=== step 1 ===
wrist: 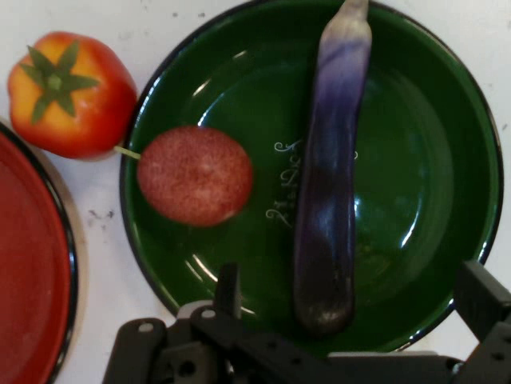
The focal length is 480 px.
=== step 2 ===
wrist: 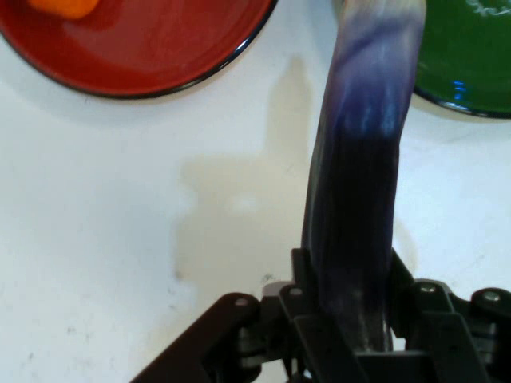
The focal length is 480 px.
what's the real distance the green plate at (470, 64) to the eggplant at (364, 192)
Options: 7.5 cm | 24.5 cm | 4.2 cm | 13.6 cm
24.5 cm
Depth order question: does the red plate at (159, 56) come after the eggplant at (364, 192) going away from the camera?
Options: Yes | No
Yes
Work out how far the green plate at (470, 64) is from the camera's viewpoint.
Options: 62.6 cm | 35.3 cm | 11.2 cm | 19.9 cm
35.3 cm
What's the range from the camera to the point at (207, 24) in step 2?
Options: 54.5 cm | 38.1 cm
38.1 cm
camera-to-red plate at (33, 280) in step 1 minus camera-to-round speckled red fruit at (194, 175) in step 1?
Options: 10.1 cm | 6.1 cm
6.1 cm
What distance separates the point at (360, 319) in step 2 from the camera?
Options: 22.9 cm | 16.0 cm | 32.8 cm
16.0 cm
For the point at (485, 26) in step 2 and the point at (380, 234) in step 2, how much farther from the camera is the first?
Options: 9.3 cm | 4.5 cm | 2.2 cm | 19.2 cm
19.2 cm
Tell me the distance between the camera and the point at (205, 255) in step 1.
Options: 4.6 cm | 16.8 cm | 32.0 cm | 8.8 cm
32.0 cm
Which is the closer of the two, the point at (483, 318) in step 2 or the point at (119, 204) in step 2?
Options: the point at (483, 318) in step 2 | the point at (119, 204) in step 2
the point at (483, 318) in step 2
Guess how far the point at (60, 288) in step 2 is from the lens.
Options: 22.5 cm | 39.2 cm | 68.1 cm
39.2 cm
